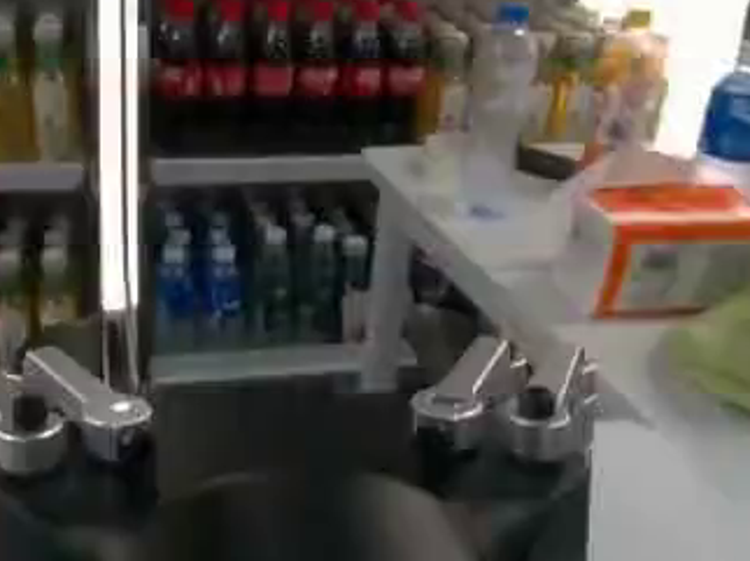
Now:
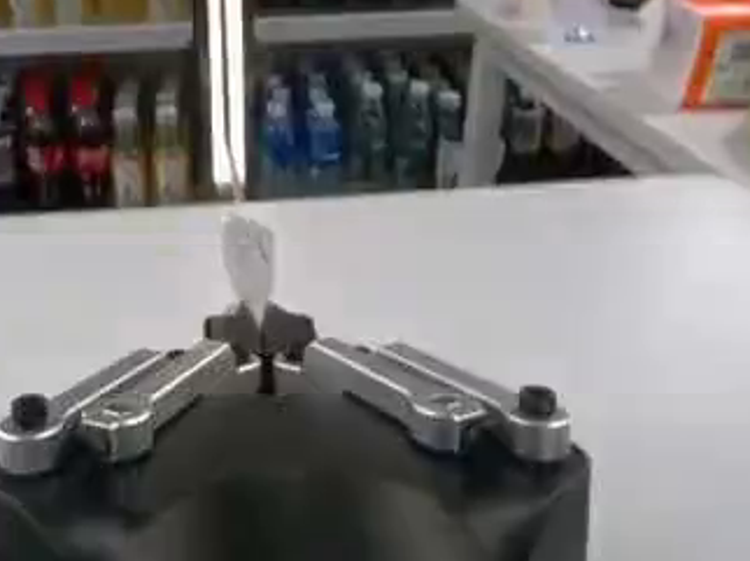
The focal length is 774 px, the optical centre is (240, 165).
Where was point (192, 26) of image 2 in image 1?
[83, 168]
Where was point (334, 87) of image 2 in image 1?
[235, 230]
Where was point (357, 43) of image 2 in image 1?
[260, 184]
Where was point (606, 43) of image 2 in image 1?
[514, 218]
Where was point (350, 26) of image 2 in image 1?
[252, 169]
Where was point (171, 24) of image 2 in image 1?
[60, 164]
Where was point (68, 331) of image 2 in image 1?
out of view
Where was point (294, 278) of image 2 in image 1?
out of view
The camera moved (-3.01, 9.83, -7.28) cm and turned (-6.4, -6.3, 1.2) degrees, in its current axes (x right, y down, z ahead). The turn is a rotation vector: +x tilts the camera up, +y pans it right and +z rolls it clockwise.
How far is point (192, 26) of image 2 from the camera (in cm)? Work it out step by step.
Match in image 1: (83, 168)
Lens distortion: small
Corrected for the turn = (83, 168) rotated by (6.4, 6.3, -1.2) degrees = (169, 84)
Shift in y = 84 − 26 = 58 px
Pixels from centre = 84 − 165 = -81 px
Depth = (focal length × move down − pixels from centre × move ahead) / shift = (774 × 9.83 − (-81) × (-7.28)) / 58 = (7608.42 − 589.68) / 58 = 7018.74 / 58 = 121.0 cm
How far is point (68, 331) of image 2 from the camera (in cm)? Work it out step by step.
Match in image 1: out of view, so can't triangulate
Depth by eye ≈ 39.6 cm
